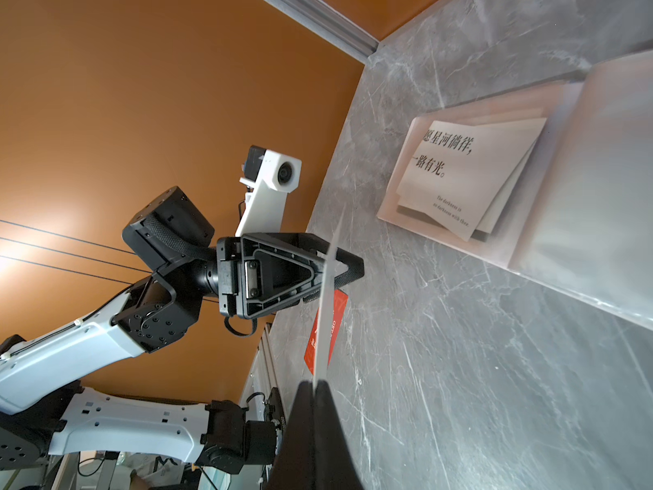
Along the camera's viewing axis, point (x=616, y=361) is 0.171 m out.
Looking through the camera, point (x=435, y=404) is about 0.264 m away.
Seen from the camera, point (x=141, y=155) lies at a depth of 0.575 m.
